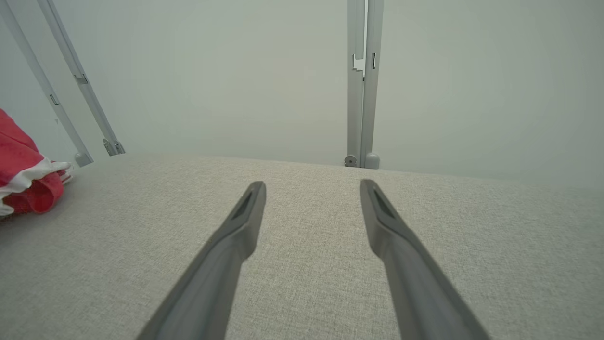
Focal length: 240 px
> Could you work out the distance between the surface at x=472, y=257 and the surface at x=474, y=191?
about 128 millimeters
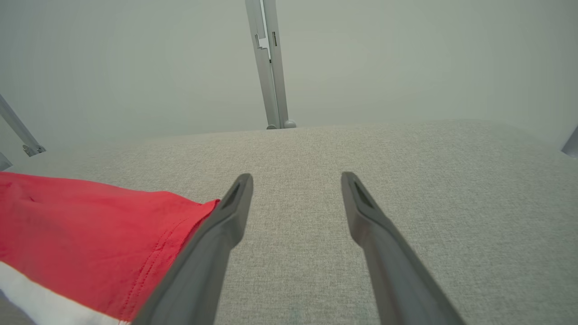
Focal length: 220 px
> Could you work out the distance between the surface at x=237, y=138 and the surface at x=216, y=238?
about 355 millimeters
